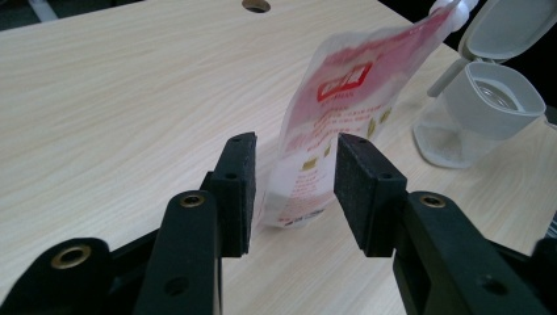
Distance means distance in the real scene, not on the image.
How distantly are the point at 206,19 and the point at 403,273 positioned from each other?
1.513ft

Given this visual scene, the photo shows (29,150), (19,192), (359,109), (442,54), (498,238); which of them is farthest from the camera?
(442,54)

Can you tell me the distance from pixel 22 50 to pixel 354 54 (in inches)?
15.81

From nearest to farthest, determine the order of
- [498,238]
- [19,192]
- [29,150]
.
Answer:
[19,192]
[29,150]
[498,238]

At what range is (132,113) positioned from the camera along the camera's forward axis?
0.314 meters

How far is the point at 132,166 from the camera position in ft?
0.914

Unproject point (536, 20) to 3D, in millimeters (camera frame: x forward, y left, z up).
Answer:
(284, -258, 137)

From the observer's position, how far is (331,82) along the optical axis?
139 millimetres

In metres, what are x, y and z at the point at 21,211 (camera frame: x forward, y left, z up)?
(0.238, 0.216, -0.046)

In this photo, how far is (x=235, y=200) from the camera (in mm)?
80

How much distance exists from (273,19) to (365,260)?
0.396 m

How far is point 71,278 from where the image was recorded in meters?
0.053

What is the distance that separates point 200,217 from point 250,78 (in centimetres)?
33.4

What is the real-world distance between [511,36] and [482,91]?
5.9 cm

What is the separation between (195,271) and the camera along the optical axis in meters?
0.053

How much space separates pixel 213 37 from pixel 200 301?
0.426 m

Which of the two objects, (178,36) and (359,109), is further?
(178,36)

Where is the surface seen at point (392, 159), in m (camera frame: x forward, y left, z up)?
(0.343, -0.137, -0.002)

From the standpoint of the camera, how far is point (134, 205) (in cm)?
25.7

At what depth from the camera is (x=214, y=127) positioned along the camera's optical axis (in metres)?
0.322

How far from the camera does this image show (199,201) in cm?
7.5

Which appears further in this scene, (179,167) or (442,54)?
(442,54)

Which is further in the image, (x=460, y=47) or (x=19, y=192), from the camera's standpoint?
(x=460, y=47)
